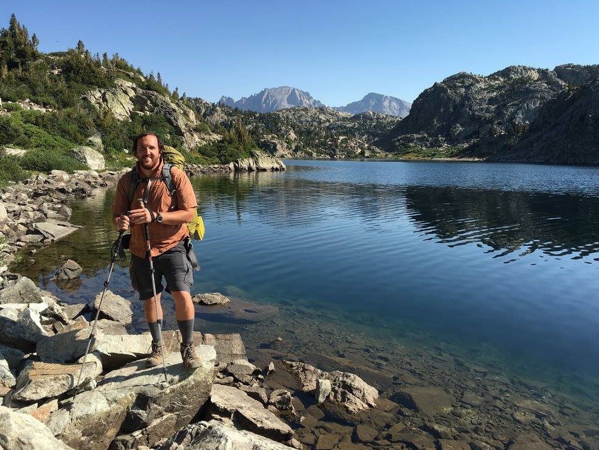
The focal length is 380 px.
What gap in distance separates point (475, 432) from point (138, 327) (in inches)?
341

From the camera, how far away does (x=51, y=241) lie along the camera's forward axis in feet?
66.9

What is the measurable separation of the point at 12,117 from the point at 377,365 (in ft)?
236

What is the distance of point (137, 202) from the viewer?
6.00 m

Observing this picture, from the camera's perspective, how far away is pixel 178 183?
5.99 metres

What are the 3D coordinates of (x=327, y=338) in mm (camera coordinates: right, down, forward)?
(775, 3139, 10473)

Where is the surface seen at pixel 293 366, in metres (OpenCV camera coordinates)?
(-0.14, 3.28, 8.78)

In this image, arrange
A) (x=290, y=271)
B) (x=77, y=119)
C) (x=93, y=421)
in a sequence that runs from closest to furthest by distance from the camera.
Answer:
(x=93, y=421) → (x=290, y=271) → (x=77, y=119)

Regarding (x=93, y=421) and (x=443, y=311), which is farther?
(x=443, y=311)

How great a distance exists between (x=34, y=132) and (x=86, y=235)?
47229 millimetres

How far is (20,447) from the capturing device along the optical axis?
418 centimetres

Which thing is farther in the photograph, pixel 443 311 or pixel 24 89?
pixel 24 89

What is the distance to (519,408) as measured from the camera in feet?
25.0

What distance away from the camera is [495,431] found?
6952 mm

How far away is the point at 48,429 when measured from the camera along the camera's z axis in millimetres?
4822

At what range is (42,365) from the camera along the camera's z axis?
6433 millimetres

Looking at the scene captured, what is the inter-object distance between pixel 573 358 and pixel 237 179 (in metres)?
65.8

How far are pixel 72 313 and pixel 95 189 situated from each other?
39297 millimetres

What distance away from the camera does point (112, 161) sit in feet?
221

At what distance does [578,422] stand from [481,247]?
47.9 ft

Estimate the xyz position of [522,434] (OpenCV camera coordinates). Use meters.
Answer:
(4.05, 3.81, 6.88)

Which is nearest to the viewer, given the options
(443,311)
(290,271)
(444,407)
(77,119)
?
(444,407)

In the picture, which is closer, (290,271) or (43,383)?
(43,383)
